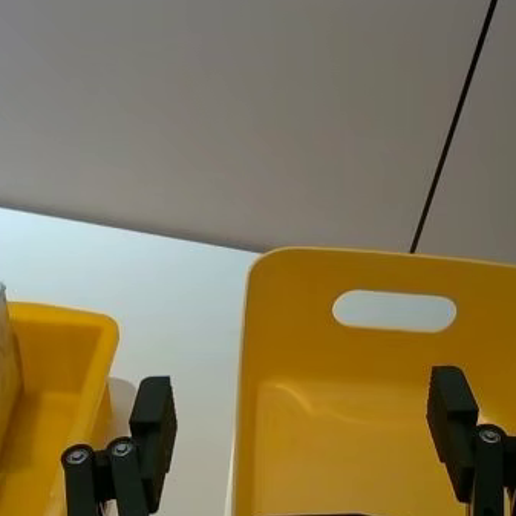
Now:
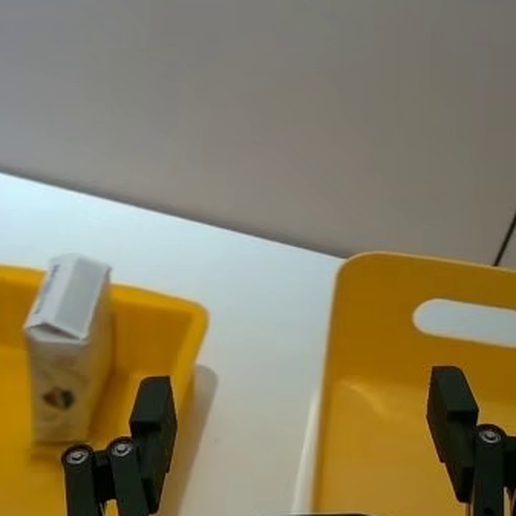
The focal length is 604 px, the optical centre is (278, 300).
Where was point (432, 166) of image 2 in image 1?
[342, 154]
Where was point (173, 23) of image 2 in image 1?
[59, 17]
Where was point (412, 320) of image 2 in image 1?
[332, 314]
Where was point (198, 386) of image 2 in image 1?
[114, 402]
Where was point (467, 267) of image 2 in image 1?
[384, 256]
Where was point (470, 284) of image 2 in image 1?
[387, 273]
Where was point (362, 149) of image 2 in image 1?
[270, 141]
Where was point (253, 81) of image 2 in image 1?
[151, 76]
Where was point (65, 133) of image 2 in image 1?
out of view
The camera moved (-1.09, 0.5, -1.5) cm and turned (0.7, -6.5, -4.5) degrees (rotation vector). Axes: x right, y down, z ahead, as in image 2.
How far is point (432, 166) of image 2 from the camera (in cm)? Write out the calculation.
Same point in image 1: (342, 154)
Lens distortion: small
Without the rotation = (342, 154) rotated by (-0.7, 6.5, 4.5) degrees = (423, 167)
Disparity in x = 423 - 432 = -9 px, too small to triangulate
Depth by eye ≈ 48.9 cm
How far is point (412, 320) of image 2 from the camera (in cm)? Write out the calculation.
Same point in image 1: (332, 314)
Lens distortion: small
Without the rotation = (332, 314) rotated by (-0.7, 6.5, 4.5) degrees = (400, 329)
Disparity in x = 400 - 412 = -12 px
Pixels from centre = 400 - 278 = 122 px
Depth = (focal length × move right - pixels from centre × move ahead) / disparity = (604 × (-1.09) - 122 × (-1.5)) / (-12) = (-658.36 - (-183)) / (-12) = -475.36 / (-12) = 39.6 cm
